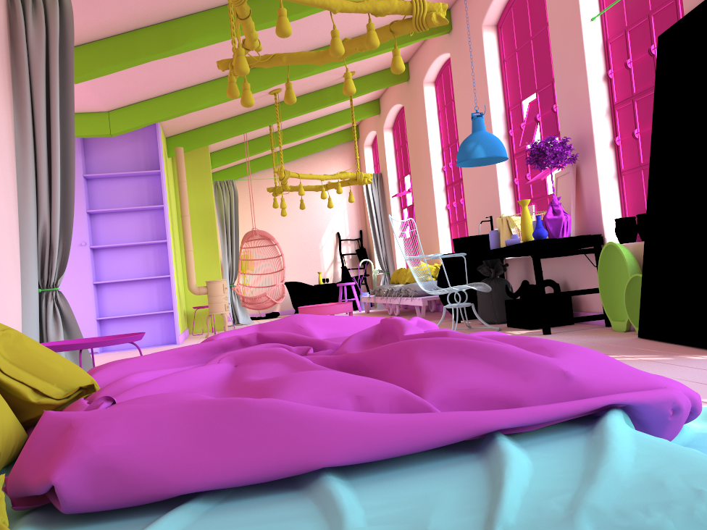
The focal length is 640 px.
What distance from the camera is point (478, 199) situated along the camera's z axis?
829 cm

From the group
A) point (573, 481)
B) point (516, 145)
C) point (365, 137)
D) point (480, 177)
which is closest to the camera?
point (573, 481)

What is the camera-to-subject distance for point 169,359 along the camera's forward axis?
2212 millimetres

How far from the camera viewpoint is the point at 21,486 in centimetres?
120

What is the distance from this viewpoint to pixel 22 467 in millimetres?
1200

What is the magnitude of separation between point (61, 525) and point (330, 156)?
13.7 meters

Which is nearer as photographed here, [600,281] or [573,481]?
[573,481]

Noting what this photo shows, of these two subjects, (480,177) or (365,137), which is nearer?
(480,177)

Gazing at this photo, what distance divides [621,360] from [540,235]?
1981 millimetres

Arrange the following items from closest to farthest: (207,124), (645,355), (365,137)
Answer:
(645,355) < (207,124) < (365,137)

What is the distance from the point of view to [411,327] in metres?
1.89

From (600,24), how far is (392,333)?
16.1ft

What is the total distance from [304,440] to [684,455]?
0.75m

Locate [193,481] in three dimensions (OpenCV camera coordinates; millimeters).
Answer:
(-297, 404, 1194)

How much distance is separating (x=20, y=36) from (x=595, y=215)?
4699 mm

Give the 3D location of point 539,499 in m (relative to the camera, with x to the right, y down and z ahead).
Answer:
(0.33, 0.41, 1.13)

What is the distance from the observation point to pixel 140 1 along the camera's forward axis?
5.38 metres

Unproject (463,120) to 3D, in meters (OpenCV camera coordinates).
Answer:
(1.46, -1.92, 8.52)

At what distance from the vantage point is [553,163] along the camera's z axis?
575 centimetres

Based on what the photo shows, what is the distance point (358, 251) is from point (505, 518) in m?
13.4

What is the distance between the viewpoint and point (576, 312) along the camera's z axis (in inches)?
243

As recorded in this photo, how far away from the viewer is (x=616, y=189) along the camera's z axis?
570cm

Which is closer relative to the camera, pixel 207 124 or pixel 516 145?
pixel 516 145
